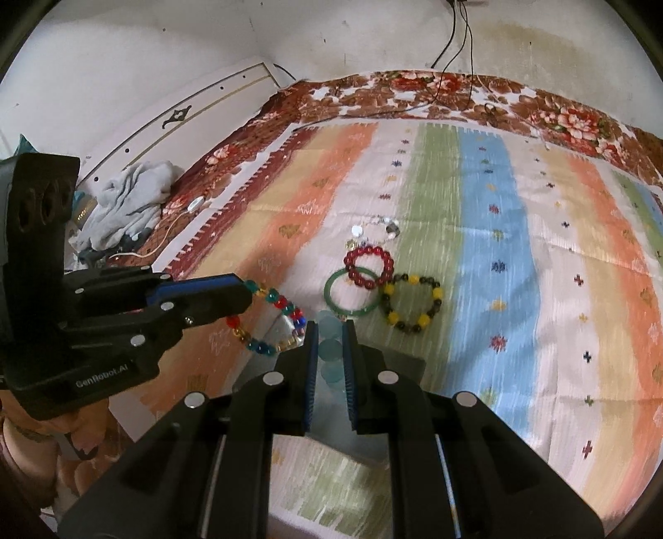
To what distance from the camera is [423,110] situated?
0.646m

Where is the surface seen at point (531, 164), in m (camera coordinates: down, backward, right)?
(-0.232, -0.403, 0.448)

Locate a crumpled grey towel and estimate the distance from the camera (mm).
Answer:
[124,199], 497 mm

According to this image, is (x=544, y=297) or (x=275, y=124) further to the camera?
(x=275, y=124)

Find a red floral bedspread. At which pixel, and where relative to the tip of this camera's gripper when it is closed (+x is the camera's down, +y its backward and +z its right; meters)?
[414, 99], offset (-0.613, -0.567, 0.281)

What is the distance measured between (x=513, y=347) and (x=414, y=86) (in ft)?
3.131

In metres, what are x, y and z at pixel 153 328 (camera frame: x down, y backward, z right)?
(0.026, -0.087, -0.076)

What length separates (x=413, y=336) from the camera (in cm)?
26.4

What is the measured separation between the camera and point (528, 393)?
0.590ft

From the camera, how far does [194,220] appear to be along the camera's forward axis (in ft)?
1.688

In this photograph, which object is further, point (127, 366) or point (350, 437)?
point (350, 437)

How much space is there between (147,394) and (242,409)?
34.7 centimetres

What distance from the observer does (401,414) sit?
0.062 meters

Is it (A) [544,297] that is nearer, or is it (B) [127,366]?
(B) [127,366]

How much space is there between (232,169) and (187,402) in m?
0.711

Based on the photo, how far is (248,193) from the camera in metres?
0.540

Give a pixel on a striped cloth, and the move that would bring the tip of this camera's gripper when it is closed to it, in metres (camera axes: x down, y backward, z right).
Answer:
[489, 231], offset (-0.091, -0.196, 0.234)

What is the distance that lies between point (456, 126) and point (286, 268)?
0.586 metres

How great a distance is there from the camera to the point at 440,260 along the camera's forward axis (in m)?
0.319

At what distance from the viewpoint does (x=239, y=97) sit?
89.2cm
